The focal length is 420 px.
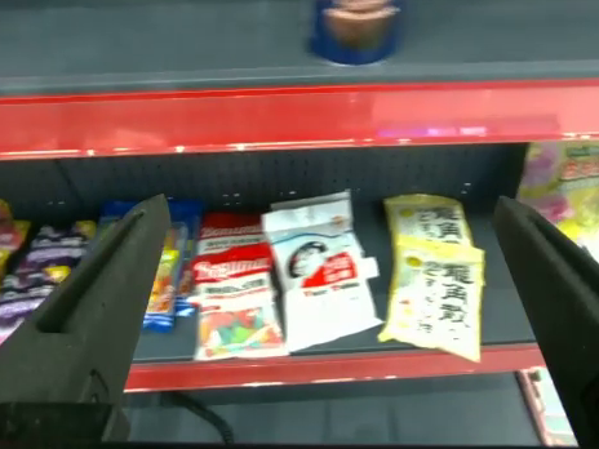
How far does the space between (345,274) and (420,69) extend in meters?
0.390

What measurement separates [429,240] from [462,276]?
0.080 metres

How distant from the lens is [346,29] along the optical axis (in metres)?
0.271

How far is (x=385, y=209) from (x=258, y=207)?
0.225m

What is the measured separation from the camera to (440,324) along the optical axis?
0.592 metres

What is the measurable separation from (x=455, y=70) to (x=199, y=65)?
0.171m

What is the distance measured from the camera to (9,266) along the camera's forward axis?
2.259 feet

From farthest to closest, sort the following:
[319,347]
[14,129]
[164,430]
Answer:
[164,430] > [319,347] > [14,129]

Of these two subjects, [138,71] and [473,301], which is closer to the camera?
[138,71]

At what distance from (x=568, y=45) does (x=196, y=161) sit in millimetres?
537

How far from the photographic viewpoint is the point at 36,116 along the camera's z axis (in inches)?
10.74

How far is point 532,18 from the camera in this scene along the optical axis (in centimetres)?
33.9

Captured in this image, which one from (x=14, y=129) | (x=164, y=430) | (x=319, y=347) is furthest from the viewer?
(x=164, y=430)

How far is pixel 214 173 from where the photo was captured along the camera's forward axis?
0.716 m

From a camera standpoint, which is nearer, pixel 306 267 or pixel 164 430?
pixel 306 267

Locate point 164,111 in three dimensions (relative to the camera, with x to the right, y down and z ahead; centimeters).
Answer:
(-8.8, -7.4, 27.7)

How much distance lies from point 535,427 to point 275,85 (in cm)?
95.1

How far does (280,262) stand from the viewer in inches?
25.01

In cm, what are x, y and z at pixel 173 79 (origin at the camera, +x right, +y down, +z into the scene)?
(-8.2, -9.4, 27.5)

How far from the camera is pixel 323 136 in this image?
0.287 m

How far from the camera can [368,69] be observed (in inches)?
11.07

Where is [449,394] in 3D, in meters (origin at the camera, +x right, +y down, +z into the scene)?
(0.330, 0.373, 0.931)

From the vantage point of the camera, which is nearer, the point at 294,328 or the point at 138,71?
the point at 138,71
